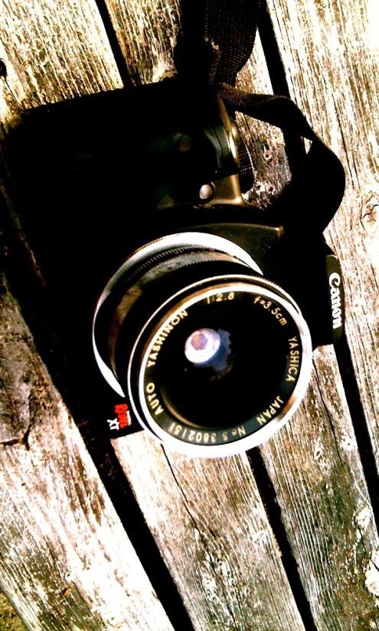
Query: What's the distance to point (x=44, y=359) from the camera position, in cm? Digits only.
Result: 22.7
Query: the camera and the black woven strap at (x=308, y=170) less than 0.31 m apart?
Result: Yes.
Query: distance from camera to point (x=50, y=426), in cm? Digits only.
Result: 23.2
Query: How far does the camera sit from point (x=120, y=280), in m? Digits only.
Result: 0.201
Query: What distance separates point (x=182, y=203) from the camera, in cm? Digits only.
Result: 19.9
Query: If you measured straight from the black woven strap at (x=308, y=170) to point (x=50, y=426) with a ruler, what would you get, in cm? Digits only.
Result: 13.2
